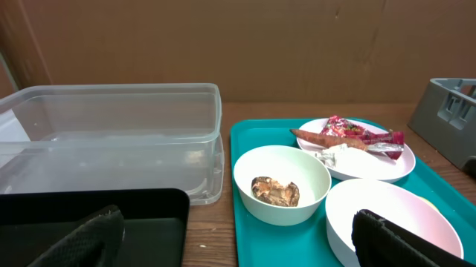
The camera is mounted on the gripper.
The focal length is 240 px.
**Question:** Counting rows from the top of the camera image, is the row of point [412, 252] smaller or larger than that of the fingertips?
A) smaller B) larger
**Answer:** B)

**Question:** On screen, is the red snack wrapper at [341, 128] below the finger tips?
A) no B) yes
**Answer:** A)

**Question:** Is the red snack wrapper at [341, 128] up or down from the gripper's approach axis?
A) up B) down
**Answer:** B)

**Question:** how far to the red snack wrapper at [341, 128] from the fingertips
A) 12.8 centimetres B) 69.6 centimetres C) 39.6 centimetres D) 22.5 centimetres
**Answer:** C)

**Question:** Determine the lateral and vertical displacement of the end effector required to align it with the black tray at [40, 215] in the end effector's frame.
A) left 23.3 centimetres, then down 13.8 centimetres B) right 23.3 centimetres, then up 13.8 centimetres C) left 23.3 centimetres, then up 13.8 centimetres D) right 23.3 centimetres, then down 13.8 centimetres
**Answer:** A)

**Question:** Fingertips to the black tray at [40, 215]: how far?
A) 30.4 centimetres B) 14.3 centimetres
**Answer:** A)

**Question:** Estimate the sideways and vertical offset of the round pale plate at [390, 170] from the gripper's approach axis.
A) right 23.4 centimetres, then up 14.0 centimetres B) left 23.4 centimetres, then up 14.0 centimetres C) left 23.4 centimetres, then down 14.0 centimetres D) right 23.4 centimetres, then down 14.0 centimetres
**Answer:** D)

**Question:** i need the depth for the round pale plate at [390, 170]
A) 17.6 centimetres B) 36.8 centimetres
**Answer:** B)

